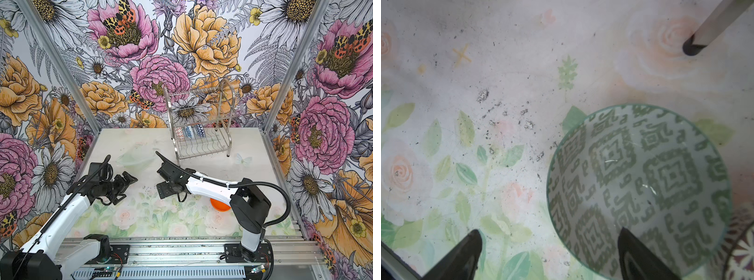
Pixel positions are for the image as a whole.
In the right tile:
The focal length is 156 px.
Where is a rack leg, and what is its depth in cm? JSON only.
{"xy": [692, 46], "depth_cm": 14.4}
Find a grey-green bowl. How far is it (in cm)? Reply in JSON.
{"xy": [639, 189], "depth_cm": 15.2}
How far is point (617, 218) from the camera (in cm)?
15.7
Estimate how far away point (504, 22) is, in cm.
19.0
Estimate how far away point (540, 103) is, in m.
0.18
